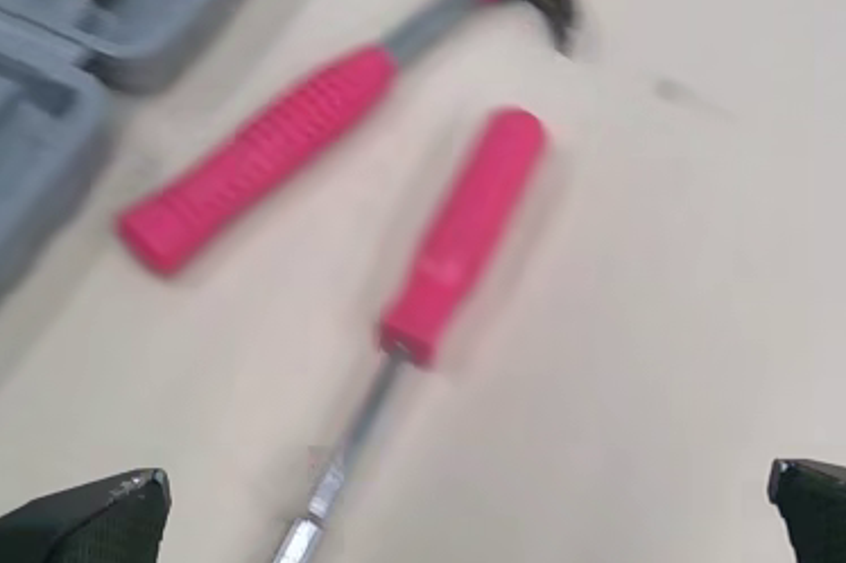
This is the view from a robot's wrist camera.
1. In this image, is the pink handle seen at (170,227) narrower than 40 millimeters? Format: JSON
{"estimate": true}
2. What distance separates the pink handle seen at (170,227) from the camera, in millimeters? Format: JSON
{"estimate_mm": 252}
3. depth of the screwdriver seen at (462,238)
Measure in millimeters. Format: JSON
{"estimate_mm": 248}
